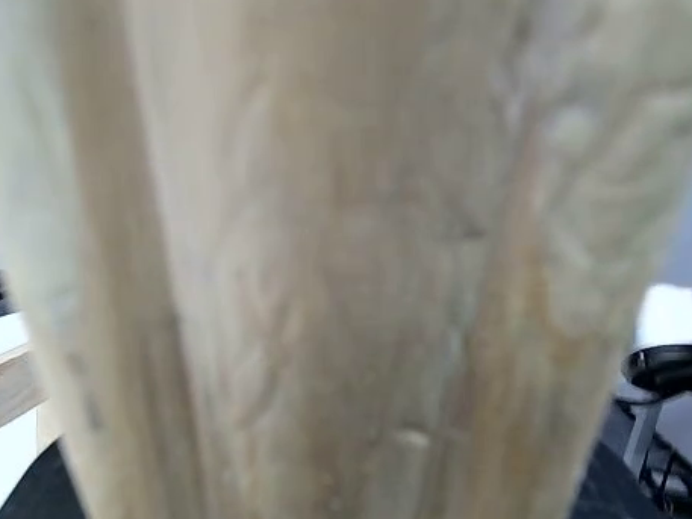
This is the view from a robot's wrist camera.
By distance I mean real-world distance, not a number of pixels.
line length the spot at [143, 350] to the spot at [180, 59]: 36 mm
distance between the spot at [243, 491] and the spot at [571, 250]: 52 mm
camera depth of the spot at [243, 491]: 59 mm
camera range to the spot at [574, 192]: 54 mm
